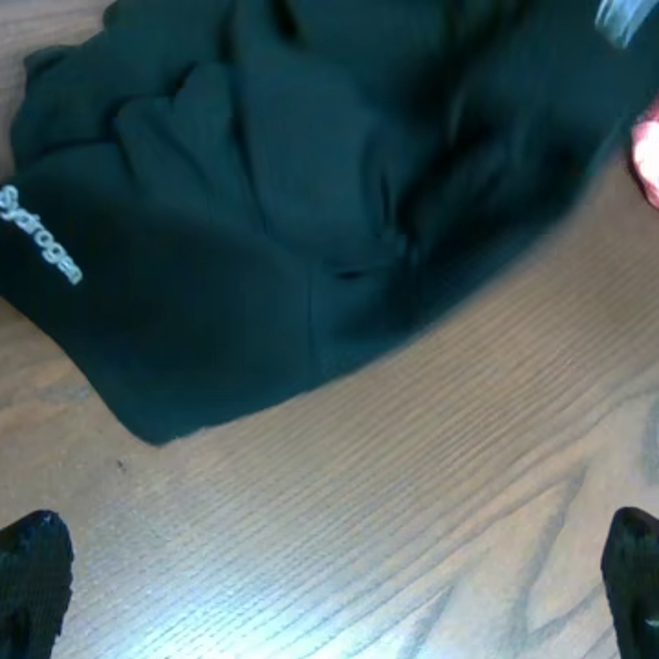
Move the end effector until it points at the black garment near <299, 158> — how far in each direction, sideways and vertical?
left by 15mm, up by 13mm
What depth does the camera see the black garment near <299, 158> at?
329mm
